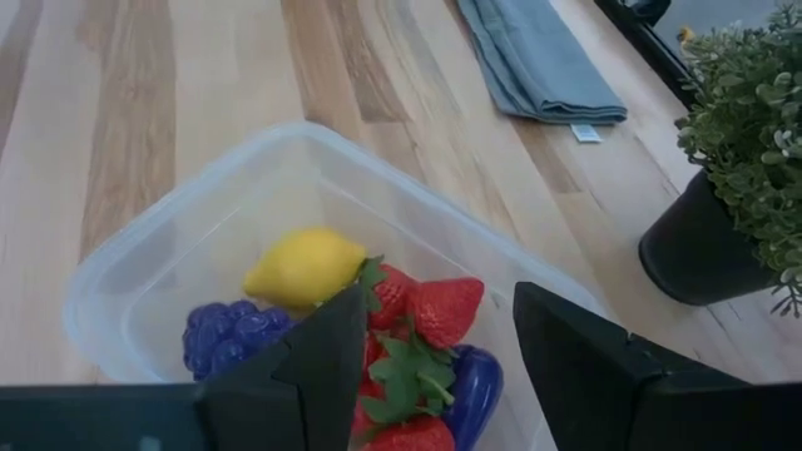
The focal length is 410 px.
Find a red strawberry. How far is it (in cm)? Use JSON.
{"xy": [444, 302], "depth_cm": 18.3}
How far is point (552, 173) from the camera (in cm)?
33.5
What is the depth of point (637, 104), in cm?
42.1
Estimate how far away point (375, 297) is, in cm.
19.0
